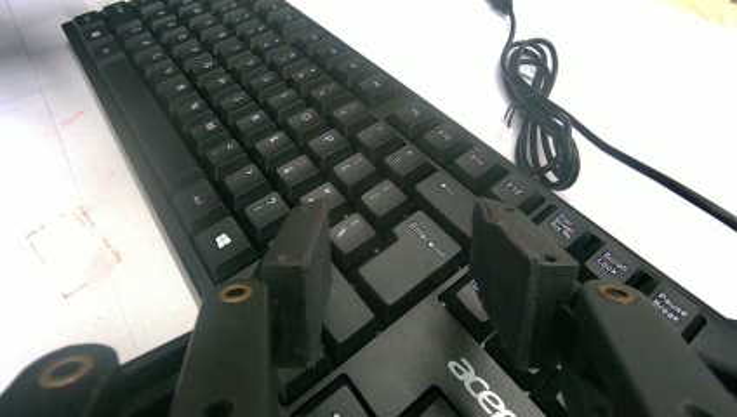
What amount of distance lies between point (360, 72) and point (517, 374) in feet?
0.493

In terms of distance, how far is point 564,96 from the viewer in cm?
21.5

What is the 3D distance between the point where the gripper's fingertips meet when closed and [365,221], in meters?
0.028

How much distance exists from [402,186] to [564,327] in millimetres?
90

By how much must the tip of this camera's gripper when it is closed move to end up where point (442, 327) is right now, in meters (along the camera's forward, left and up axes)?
(0.006, -0.015, -0.031)

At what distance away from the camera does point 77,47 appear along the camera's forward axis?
0.228 meters

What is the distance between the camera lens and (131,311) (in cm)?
14.1

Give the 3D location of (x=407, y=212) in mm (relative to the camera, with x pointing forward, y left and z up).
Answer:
(144, -15, -2)

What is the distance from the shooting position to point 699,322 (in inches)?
4.52

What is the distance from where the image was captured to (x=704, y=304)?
0.386ft

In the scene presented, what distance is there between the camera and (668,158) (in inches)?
7.29

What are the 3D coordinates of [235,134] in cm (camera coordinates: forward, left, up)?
(17.5, 6.2, 3.4)

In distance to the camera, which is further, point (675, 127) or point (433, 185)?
point (675, 127)

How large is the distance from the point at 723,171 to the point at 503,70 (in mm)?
118

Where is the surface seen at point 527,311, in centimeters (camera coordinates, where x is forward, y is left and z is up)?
(7.0, -3.0, -1.9)

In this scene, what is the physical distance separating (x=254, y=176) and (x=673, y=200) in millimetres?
184

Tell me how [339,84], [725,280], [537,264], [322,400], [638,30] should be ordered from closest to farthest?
[537,264] < [322,400] < [725,280] < [339,84] < [638,30]

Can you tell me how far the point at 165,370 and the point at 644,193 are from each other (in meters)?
0.196

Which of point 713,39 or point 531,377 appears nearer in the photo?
point 531,377

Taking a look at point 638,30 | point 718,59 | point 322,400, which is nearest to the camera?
point 322,400

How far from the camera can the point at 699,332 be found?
0.373ft

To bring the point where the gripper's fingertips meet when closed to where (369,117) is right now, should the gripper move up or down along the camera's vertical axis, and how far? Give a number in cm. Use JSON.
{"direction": "up", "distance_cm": 4.8}

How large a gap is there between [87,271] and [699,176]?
27.5cm

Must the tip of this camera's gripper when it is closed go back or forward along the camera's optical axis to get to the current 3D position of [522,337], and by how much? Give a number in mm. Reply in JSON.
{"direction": "back", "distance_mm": 41}

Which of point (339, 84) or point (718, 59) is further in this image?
point (718, 59)

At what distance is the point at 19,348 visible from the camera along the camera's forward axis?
13.4 cm

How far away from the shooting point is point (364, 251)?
134 millimetres
